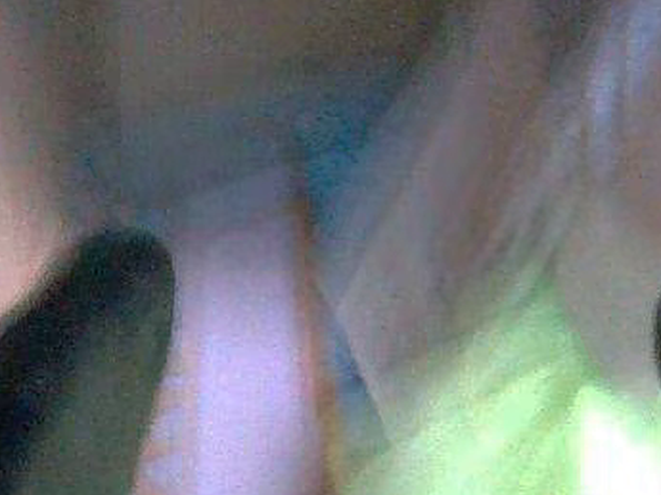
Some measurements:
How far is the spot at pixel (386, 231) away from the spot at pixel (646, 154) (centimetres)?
Best guess: 21 cm.
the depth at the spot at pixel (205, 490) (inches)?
18 in.
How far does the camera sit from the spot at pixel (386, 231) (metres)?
I'd say 0.48 m.
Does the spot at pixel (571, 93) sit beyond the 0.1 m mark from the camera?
yes
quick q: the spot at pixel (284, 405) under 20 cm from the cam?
no
